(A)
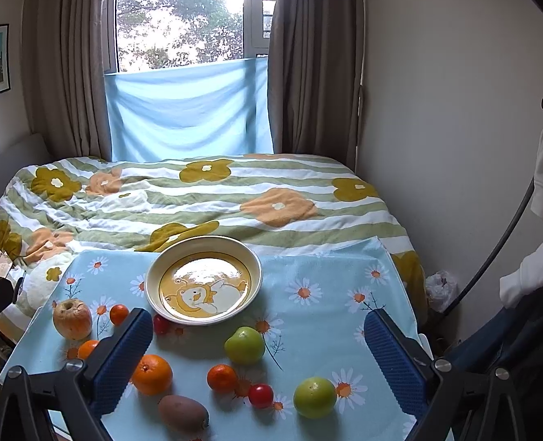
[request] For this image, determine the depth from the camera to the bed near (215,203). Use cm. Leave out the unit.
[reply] 98.6
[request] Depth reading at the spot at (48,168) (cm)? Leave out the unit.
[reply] 96.7
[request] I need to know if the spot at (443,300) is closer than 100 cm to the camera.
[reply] Yep.
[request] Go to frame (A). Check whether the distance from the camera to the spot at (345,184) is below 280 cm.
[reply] Yep.
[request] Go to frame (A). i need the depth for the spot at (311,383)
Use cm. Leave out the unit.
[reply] 24.0
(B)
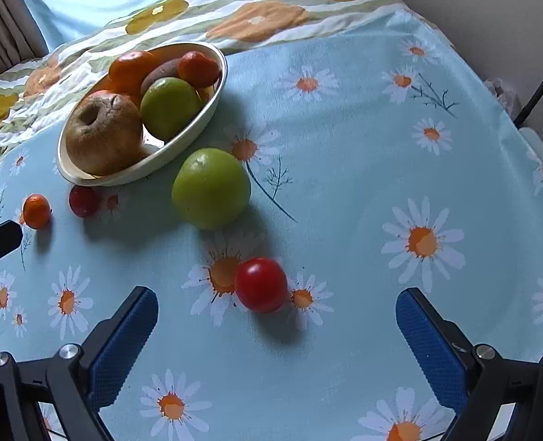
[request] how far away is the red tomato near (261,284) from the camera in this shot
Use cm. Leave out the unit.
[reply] 15.6
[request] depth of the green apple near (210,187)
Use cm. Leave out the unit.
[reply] 16.5
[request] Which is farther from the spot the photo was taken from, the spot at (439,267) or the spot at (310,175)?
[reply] spot at (310,175)
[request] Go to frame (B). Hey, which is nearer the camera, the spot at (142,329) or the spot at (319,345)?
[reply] spot at (142,329)
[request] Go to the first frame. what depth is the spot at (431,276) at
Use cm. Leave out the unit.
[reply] 87.0
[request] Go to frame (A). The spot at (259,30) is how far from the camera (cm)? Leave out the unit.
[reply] 125.3
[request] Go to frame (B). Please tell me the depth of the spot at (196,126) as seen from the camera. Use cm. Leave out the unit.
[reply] 21.0
